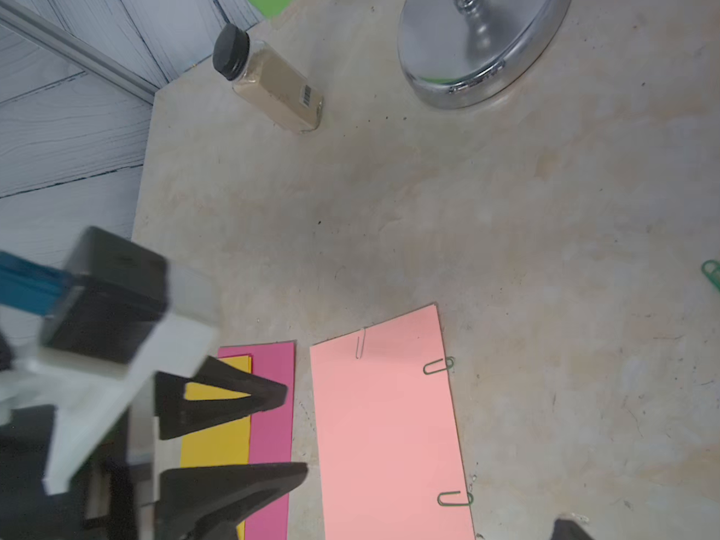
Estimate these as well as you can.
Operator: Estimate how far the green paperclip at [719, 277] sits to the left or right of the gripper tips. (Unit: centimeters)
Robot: right: 17.6 cm
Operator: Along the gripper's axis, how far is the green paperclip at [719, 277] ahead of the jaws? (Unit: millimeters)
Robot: around 131 mm
